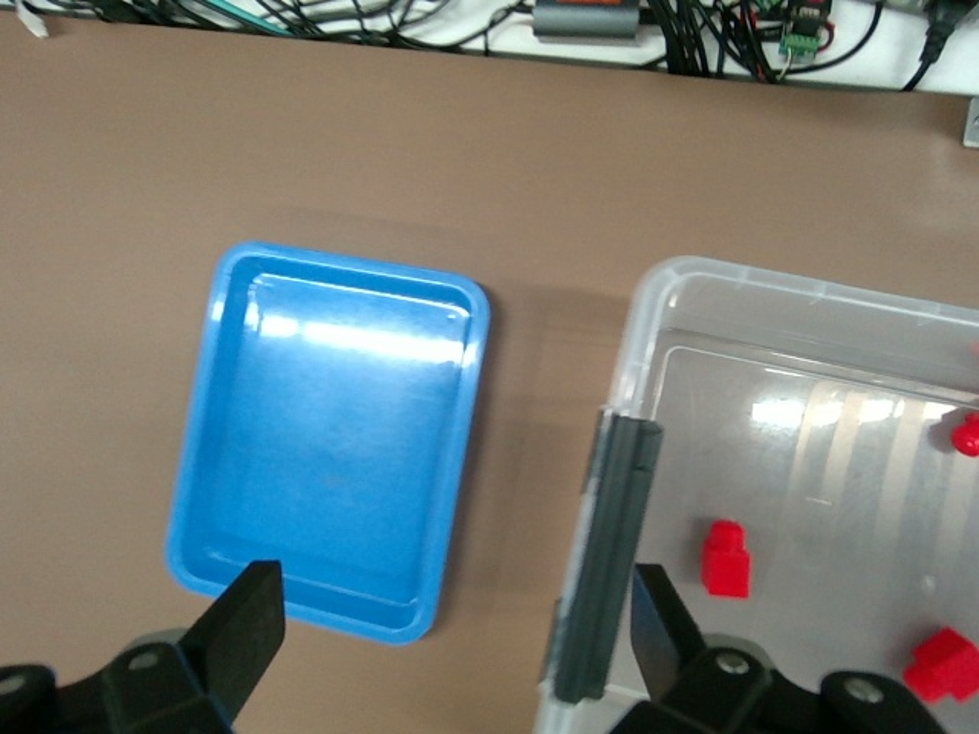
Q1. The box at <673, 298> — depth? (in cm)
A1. About 37.0 cm

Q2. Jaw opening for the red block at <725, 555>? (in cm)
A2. About 3.8 cm

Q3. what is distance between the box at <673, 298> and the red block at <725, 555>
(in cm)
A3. About 22.3 cm

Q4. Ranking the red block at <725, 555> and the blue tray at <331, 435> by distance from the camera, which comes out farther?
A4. The blue tray

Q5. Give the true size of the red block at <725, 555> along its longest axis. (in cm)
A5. About 5.9 cm

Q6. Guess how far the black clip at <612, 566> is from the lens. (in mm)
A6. About 356 mm

